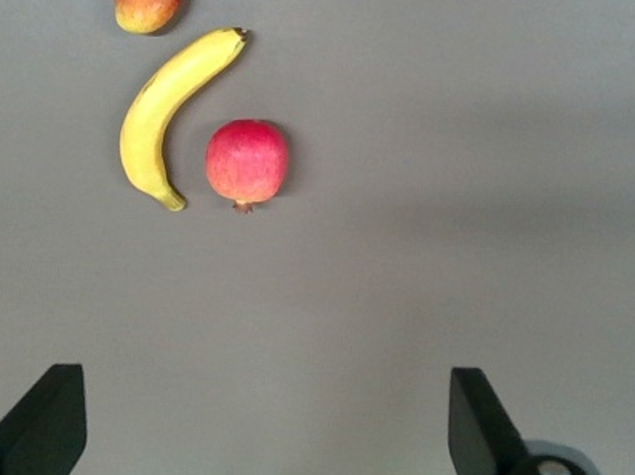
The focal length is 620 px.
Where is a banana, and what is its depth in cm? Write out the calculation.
Position in the image: (202, 58)
Opposite edges: (143, 191), (202, 36)
Apparent size = √((202 - 143)² + (191 - 36)²) = 166 px
Real size ≈ 16.2 cm
Distance = focal length · real size / apparent size = 620 · 16.2 / 166 = 60.5 cm
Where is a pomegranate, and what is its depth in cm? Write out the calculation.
Position in the image: (248, 154)
Opposite edges: (207, 166), (287, 166)
Apparent size = 287 - 207 = 80 px
Real size ≈ 7.2 cm
Distance = focal length · real size / apparent size = 620 · 7.2 / 80 = 55.8 cm
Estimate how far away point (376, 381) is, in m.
0.666
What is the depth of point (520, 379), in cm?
65.7
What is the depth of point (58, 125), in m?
0.626
